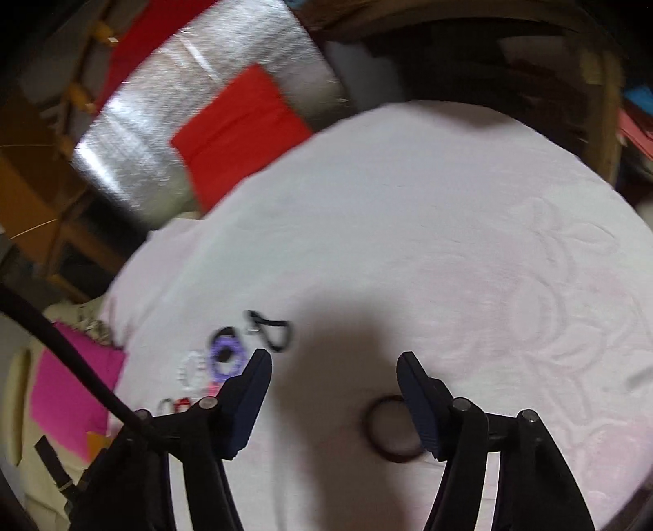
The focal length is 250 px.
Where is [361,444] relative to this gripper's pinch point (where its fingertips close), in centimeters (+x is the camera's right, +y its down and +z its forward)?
(2.3, 8.5, 3.7)

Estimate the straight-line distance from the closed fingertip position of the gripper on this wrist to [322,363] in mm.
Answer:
97

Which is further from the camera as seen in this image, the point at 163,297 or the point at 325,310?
the point at 163,297

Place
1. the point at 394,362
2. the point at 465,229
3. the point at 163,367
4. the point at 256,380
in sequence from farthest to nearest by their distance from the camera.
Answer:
1. the point at 163,367
2. the point at 465,229
3. the point at 394,362
4. the point at 256,380

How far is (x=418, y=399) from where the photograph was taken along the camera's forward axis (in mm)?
84

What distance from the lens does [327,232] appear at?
30.6 cm

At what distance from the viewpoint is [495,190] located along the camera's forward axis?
0.724 ft

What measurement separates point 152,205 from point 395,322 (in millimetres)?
1079

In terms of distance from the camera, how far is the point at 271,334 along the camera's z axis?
0.265m

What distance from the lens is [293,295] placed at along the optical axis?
27.8cm

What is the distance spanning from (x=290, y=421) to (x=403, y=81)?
106.1 cm

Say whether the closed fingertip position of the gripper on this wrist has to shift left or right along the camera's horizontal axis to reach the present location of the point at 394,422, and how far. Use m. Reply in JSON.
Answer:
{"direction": "right", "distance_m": 0.047}

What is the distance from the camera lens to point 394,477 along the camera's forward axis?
0.461ft

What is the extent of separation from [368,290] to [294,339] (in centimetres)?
8.7

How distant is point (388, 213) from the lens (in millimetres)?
275

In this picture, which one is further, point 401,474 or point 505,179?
point 505,179

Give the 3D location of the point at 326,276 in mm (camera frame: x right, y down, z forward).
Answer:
(-4, -12, 270)

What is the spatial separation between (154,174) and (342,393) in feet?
3.357

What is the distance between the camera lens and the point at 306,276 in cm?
28.4

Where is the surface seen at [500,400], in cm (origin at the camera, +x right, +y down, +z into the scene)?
(12.0, 7.9, 13.4)

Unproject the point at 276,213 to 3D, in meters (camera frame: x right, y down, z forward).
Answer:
(-0.090, -0.123, 0.398)

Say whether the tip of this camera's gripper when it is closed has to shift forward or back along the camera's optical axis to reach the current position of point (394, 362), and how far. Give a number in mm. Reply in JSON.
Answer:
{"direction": "forward", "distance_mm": 62}

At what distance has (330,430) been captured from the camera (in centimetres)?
18.3

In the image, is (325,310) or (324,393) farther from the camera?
(325,310)

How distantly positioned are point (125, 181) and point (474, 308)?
3.802 ft

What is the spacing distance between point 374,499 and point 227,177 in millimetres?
760

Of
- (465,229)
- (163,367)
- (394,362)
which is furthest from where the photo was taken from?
(163,367)
